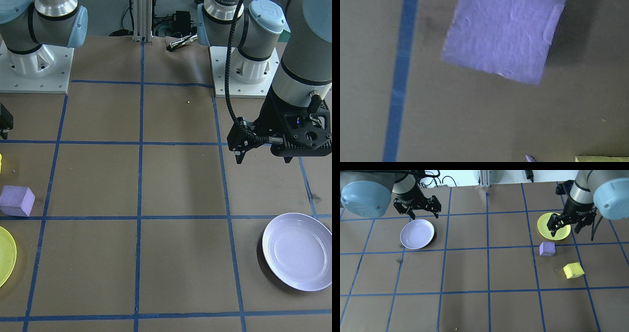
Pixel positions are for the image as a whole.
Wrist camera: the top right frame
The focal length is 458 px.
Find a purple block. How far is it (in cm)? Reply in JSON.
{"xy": [505, 21], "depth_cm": 26.7}
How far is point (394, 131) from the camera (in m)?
0.343
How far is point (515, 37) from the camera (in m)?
0.269
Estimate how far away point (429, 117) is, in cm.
34.1
